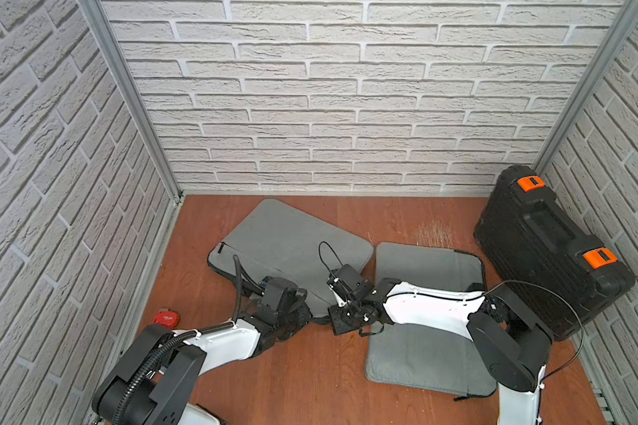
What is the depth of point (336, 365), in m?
0.876
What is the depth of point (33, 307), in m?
0.672
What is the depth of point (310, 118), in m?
1.055
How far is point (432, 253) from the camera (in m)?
1.054
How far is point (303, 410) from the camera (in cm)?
81.1
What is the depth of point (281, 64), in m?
0.932
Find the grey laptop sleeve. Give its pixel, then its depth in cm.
(446, 362), 84.6 cm
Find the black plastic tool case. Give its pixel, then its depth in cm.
(526, 236), 87.7 cm
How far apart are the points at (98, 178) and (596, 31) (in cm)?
122.6
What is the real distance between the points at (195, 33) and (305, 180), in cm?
52.7
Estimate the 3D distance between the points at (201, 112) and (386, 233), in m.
0.652
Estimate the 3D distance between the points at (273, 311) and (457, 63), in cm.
76.0
